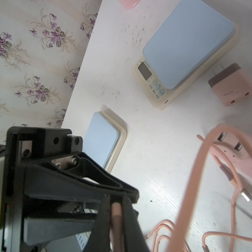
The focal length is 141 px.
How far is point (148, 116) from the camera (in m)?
0.329
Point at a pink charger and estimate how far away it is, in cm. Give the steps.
Pixel: (230, 85)
Edges: (221, 71), (240, 98)
Size in pixels = sqrt((240 - 221)^2 + (98 - 71)^2) = 33 px
Physical size: about 4.7 cm
Depth = focal length * physical size / size in pixels = 141 * 4.7 / 33 = 20.1 cm
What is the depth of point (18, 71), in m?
0.550
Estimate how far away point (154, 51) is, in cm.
30.1
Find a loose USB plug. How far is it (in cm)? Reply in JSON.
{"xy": [246, 195], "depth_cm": 19.7}
